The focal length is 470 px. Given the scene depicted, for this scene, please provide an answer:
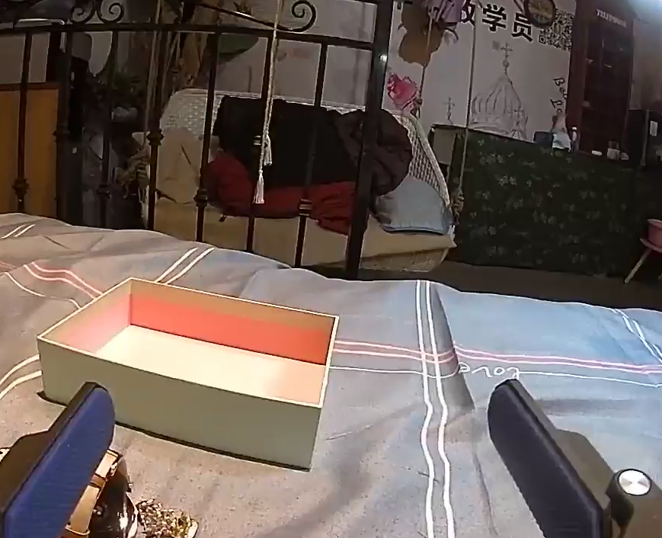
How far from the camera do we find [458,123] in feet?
8.957

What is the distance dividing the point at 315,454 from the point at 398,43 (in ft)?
8.904

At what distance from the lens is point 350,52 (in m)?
2.532

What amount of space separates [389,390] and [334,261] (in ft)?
3.815

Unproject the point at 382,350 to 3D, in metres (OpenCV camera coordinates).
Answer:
(0.050, 0.079, 0.455)

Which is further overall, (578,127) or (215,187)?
(578,127)

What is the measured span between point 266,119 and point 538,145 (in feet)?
6.624

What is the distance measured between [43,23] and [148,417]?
1.429 metres

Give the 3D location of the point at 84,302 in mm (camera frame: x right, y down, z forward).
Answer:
(-254, 37, 440)

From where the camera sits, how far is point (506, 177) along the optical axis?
2.437m

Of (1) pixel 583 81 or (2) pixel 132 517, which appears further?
(1) pixel 583 81

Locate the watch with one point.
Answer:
(106, 507)

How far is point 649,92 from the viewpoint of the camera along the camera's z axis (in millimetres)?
2696

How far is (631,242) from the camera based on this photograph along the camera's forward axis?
2602 mm

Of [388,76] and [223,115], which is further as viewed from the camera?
[388,76]

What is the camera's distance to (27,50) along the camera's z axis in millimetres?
806

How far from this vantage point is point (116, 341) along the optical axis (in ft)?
1.277

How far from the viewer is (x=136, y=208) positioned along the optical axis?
4.793 feet
